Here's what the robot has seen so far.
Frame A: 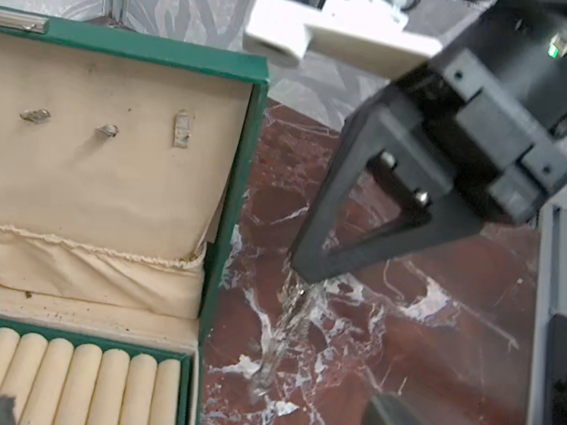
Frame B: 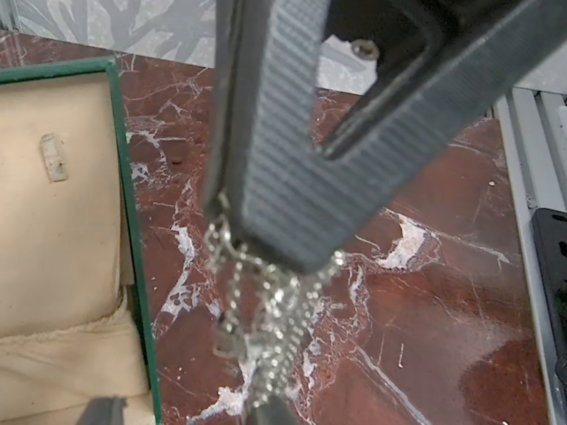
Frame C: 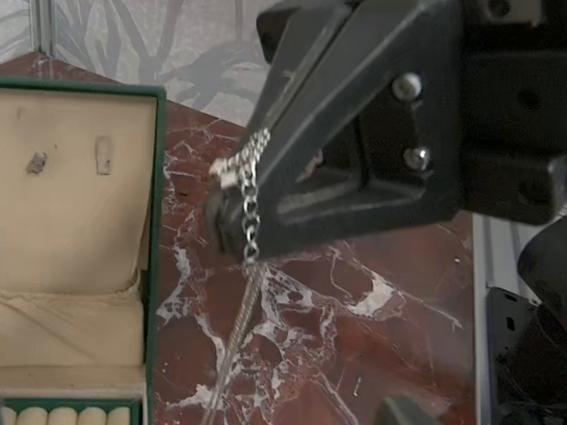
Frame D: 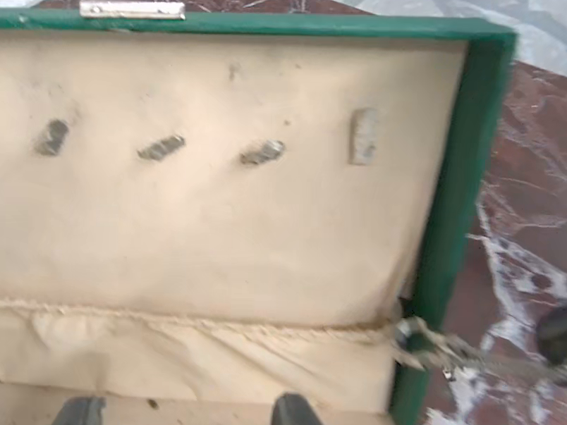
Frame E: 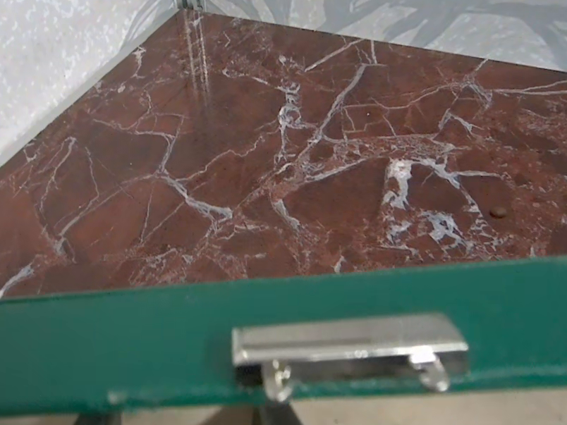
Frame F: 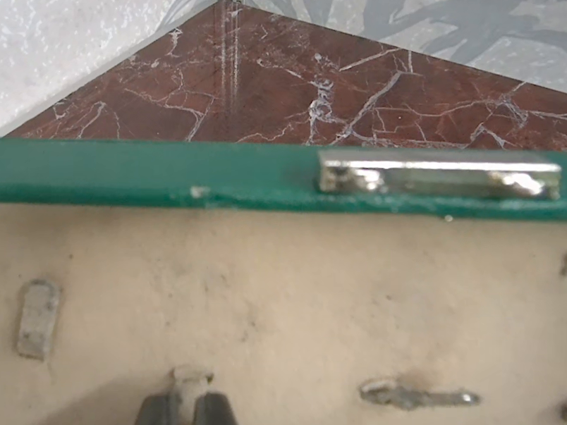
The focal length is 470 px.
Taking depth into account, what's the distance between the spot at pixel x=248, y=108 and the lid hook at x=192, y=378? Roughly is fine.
36 centimeters.
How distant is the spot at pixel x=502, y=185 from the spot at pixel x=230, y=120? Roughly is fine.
38 centimeters.
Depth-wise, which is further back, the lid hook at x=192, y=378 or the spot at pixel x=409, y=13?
The spot at pixel x=409, y=13.
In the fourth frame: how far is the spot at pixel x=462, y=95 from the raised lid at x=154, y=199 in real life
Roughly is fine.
12 centimeters.
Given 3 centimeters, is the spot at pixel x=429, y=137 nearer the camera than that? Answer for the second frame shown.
No.
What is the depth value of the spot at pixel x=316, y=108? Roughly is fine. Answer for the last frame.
45 centimeters.
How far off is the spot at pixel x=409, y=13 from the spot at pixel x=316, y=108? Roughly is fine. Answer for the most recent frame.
22 centimeters.
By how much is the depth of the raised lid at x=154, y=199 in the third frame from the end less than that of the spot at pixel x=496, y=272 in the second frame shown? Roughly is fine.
24 centimeters.
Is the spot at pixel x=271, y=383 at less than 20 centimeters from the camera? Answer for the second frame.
Yes.
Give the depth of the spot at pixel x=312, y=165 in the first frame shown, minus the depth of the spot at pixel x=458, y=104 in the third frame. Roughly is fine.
45 centimeters.
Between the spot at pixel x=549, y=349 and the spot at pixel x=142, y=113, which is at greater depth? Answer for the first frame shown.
The spot at pixel x=549, y=349.
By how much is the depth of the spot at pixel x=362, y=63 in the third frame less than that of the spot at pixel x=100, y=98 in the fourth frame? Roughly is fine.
3 centimeters.
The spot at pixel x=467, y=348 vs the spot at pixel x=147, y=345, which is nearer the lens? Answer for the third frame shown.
The spot at pixel x=147, y=345.
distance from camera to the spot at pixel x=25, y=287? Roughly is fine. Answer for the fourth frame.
20 centimeters.
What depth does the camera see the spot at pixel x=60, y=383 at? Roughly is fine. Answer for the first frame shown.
25 centimeters.
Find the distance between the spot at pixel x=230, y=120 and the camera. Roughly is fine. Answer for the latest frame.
44 centimeters.
